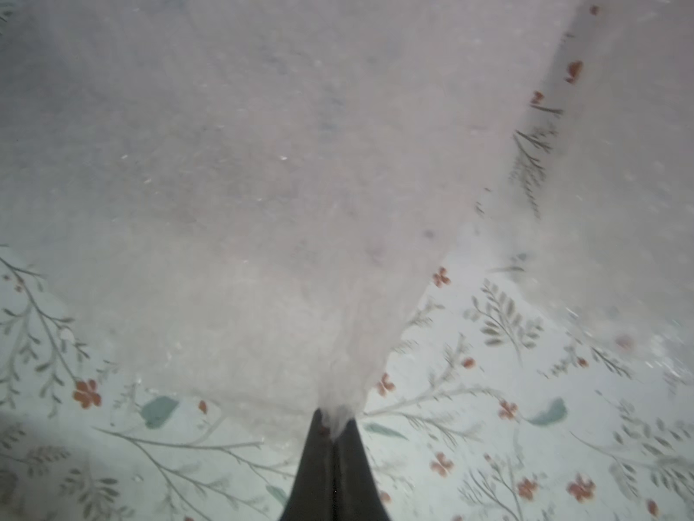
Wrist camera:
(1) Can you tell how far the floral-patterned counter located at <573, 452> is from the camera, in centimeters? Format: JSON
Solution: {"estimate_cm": 18.9}
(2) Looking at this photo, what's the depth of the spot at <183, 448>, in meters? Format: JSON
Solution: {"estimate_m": 0.189}
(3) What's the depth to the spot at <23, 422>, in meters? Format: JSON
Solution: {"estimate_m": 0.188}
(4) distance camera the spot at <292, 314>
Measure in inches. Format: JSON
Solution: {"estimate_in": 7.5}
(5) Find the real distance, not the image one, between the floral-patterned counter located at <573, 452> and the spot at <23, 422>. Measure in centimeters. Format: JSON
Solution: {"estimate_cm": 36.0}
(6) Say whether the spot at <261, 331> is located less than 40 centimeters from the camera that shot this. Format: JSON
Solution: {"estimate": true}
